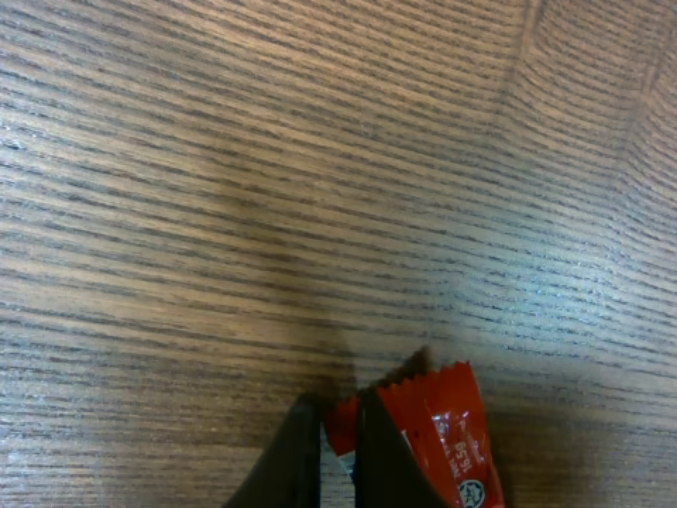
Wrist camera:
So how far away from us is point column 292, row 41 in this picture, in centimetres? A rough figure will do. 8
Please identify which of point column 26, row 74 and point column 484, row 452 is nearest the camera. point column 26, row 74
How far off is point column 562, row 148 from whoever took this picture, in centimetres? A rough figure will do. 10
